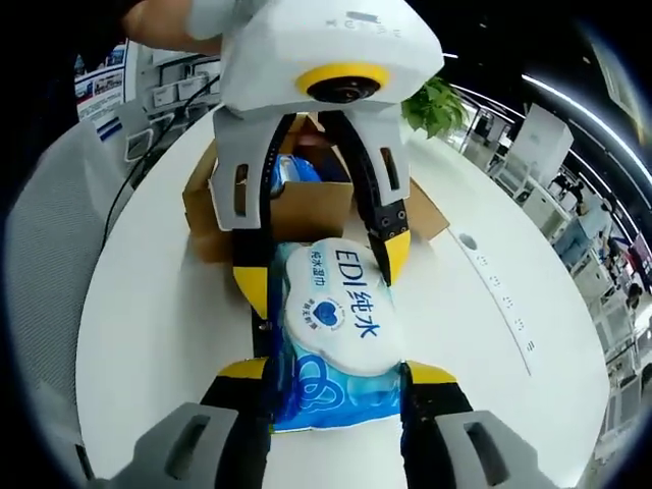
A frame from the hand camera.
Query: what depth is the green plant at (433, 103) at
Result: It's about 41.7 cm away.
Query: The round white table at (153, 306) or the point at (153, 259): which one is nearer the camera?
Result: The round white table at (153, 306) is closest.
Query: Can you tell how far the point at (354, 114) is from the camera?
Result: 9.0 cm from the camera.
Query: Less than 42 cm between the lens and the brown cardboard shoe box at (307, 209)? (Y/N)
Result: Y
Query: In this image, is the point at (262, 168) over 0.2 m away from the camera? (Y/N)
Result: N
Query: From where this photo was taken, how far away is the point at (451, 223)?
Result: Close to 35.8 cm.
